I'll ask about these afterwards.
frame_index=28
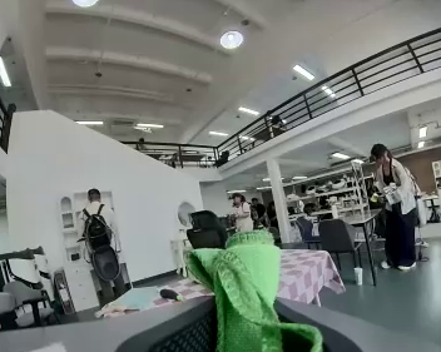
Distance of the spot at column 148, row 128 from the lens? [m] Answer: 7.9
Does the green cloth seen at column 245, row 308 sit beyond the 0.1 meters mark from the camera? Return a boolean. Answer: false
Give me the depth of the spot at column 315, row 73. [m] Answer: 5.8
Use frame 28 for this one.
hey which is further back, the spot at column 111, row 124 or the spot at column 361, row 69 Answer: spot at column 111, row 124
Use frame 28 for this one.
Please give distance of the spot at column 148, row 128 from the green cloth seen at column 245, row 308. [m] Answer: 8.7
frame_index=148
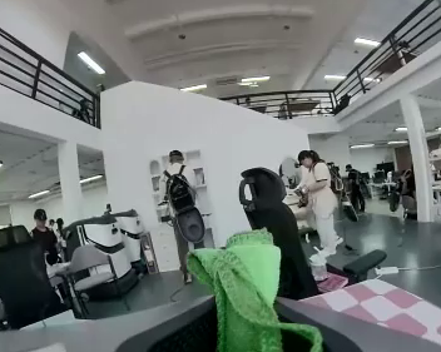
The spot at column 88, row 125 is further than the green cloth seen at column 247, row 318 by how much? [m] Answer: 3.2
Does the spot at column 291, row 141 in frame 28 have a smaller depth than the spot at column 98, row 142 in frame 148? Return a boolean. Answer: false
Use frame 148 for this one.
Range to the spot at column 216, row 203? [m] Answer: 3.2
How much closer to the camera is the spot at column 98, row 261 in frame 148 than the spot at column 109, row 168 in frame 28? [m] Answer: 1.6
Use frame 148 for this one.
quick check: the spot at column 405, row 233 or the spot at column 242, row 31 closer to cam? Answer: spot at column 405, row 233
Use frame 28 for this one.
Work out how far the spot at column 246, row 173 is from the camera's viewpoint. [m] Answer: 6.5
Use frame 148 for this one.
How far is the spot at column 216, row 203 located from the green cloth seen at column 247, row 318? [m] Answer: 3.2
